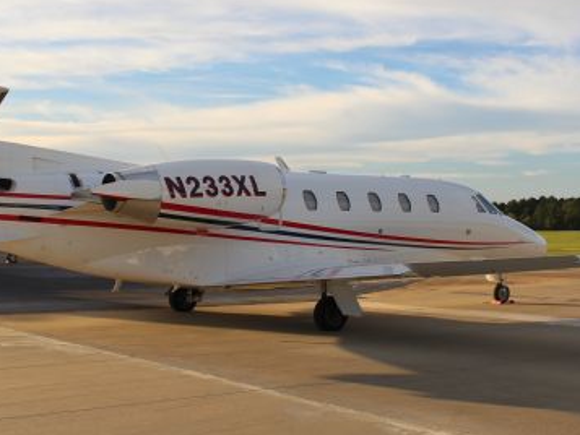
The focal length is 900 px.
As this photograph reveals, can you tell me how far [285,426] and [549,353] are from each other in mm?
6285

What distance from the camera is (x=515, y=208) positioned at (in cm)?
7861

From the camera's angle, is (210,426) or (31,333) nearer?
(210,426)

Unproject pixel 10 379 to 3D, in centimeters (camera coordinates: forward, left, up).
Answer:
(989, 310, -179)

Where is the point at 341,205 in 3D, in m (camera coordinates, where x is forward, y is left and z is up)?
(16.75, -0.96, 0.23)

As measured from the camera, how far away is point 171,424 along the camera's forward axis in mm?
7778

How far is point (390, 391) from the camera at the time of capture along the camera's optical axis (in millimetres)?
9495

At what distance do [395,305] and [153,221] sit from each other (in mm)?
7326

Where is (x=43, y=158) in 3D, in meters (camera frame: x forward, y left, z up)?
(14.36, 3.99, 0.96)

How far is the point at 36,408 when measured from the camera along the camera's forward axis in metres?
8.38

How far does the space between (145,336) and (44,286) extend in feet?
33.0

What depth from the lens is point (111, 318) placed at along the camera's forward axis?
1621 cm

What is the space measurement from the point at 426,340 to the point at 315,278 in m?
1.97

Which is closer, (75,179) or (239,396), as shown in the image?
(239,396)

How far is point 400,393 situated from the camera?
30.8ft

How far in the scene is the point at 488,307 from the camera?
19.5 m

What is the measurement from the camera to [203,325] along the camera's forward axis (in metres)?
15.4

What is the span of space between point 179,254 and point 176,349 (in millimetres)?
2683

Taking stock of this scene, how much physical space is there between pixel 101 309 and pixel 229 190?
4725mm

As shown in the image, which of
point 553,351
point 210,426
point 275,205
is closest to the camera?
point 210,426

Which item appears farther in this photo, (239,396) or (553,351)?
(553,351)

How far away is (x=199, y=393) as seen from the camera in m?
9.17

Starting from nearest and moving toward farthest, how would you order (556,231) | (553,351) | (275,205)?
1. (553,351)
2. (275,205)
3. (556,231)
